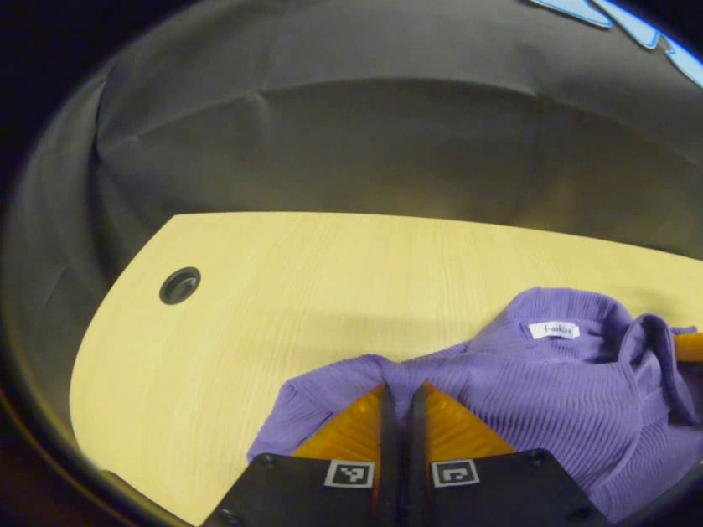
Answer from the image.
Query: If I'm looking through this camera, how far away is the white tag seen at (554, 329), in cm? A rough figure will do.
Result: 17 cm.
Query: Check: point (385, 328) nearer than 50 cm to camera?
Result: Yes.
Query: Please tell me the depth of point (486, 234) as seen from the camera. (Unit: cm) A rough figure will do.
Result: 29 cm.
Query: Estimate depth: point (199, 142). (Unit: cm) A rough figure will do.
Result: 35 cm.
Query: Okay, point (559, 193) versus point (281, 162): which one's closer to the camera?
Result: Point (559, 193).
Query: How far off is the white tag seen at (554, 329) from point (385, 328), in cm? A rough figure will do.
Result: 15 cm.
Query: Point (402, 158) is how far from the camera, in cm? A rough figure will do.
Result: 28 cm.
